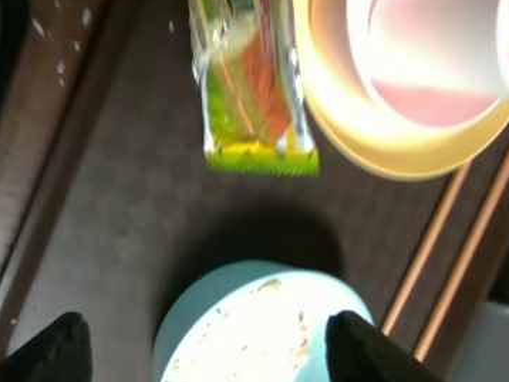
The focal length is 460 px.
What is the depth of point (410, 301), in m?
0.307
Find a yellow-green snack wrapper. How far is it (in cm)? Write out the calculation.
Position in the image: (245, 64)
Endpoints: (193, 53), (292, 40)
Apparent size = sqrt((292 - 193)**2 + (53 - 40)**2) = 100 px
True size ~ 4.4 cm
Distance = focal length * true size / apparent size = 460 * 4.4 / 100 = 20.2 cm
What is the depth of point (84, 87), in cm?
20.4
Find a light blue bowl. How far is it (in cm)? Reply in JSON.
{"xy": [232, 279], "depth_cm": 22.8}
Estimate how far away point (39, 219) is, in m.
0.209
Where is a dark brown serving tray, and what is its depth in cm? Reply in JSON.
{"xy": [142, 219], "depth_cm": 22.8}
